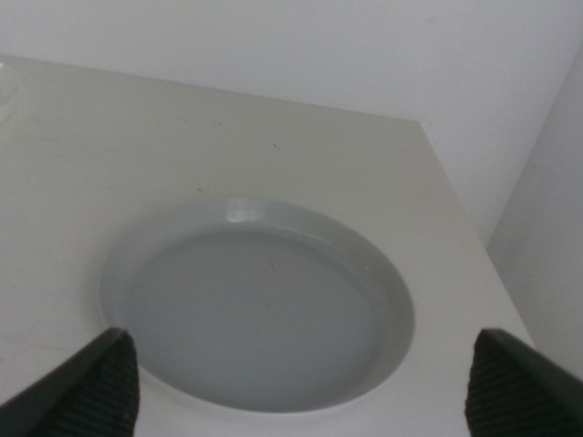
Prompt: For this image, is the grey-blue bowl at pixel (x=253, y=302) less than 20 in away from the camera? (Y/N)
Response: Y.

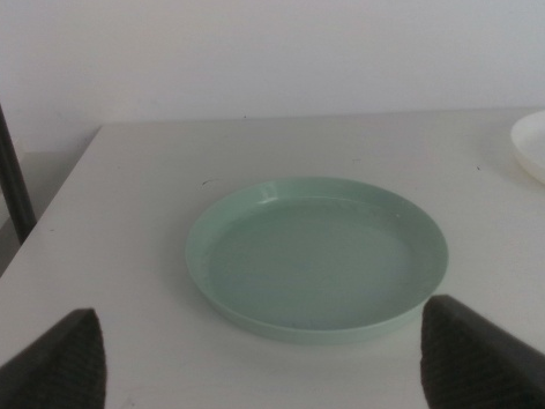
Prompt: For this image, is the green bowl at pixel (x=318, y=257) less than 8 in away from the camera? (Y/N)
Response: N.

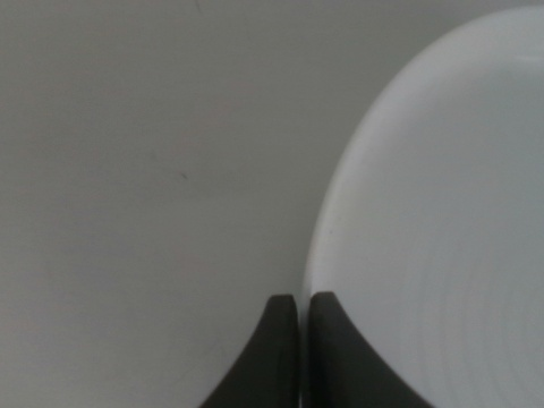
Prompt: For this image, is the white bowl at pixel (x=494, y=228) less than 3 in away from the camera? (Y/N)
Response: N.

